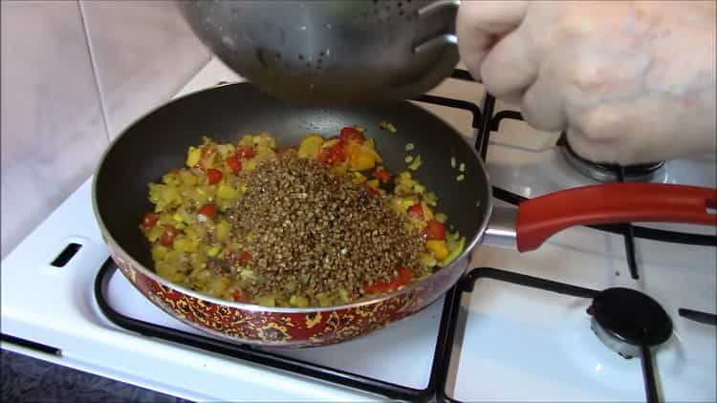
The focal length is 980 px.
Operator: What's your best estimate of how long the pan rim is?
Robot: The overall length of the pan rim works out to 9.3 inches.
Operator: Please report the distance between the lens and the gas burner at (608, 168).
Robot: The distance between the lens and the gas burner at (608, 168) is 30.1 inches.
Operator: What is the longest measurement of the sauteed vegetable mixture?
Robot: Measured end to end, the sauteed vegetable mixture is approximately 9.1 inches.
